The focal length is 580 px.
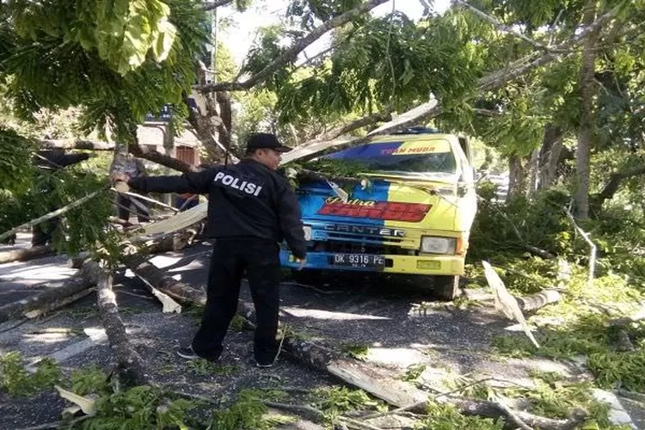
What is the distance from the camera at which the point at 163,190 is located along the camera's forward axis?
4.11 metres

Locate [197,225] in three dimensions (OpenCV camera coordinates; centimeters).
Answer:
(-176, 15, 816)

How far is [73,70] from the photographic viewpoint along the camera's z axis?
2.22 meters

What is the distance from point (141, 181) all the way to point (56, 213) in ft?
2.00

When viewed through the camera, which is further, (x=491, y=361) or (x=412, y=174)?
(x=412, y=174)

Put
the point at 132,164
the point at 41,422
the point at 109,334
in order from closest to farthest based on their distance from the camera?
the point at 41,422 → the point at 109,334 → the point at 132,164

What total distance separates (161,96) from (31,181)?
70cm

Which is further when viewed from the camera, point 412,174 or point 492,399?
point 412,174

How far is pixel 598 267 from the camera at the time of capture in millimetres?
7793

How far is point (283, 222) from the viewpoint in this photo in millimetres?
4195

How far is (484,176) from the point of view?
855 centimetres

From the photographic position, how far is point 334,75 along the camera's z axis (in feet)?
14.9

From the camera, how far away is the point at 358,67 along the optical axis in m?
4.06

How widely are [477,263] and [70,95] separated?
678cm

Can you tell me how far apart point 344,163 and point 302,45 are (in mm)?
2262

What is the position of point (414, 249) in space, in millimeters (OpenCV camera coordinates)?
(940, 357, 5941)

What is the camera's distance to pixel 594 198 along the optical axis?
36.3 feet

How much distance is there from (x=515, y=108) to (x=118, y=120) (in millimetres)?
4595

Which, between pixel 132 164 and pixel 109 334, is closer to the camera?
pixel 109 334

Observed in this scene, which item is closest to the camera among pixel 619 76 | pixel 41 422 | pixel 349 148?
pixel 41 422

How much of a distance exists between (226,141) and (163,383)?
3.55 meters

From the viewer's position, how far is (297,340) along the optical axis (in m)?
4.36

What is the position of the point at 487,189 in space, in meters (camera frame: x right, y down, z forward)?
(2.72, -0.42, 9.55)
